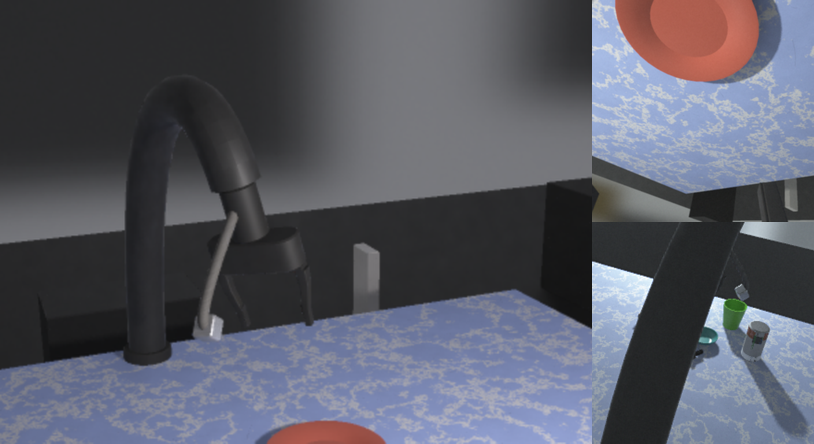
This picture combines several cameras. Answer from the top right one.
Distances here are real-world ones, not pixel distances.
Pixel (791, 181) and pixel (789, 200) sit about 18 cm from each other.
The 3D distance between pixel (706, 83) and the plate @ (691, 35) comes to 10 cm.
Comparing pixel (731, 49) and pixel (791, 181), the more distant object is pixel (791, 181).
In this image, pixel (789, 200) is behind pixel (697, 176) by roughly 113 cm.
Measured from the camera, the farther of pixel (706, 83) and the plate @ (691, 35) is pixel (706, 83).
From the lens, pixel (791, 181) is about 204 cm away.
Along the camera's viewing axis, pixel (641, 121) is 54 cm out.
